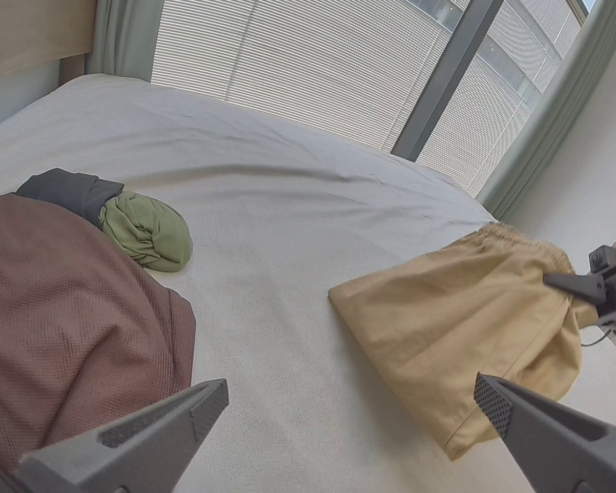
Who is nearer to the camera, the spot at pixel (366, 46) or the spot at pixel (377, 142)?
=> The spot at pixel (366, 46)
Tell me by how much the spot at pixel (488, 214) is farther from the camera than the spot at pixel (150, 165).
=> 70.1 centimetres
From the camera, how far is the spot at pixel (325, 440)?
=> 21.5 centimetres
